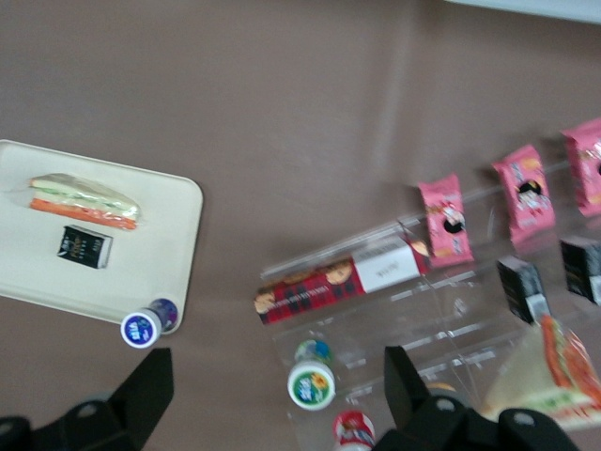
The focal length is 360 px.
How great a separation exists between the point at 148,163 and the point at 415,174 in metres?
0.43

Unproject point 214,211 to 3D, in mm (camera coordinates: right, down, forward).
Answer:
(-148, -23, 594)

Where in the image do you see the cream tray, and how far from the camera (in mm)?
(29, 263), 627 mm

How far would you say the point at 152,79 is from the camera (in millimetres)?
583

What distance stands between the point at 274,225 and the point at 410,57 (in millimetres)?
333

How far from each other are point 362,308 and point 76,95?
588 millimetres

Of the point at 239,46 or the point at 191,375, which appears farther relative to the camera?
the point at 191,375

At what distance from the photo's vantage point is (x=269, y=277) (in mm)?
591

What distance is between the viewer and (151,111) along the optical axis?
0.59 metres

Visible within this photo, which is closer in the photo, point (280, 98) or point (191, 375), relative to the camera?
point (280, 98)

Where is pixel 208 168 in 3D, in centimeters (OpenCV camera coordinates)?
(-15.7, -9.3, 58.9)

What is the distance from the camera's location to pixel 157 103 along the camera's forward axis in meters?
0.59

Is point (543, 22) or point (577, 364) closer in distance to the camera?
point (577, 364)

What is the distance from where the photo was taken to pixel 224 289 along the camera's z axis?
603 millimetres

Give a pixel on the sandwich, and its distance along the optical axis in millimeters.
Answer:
[553,371], 341 millimeters

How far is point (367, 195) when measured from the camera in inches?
22.49

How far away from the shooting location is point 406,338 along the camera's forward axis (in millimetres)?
584

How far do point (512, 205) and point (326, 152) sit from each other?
0.28m

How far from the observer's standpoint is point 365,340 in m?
0.59
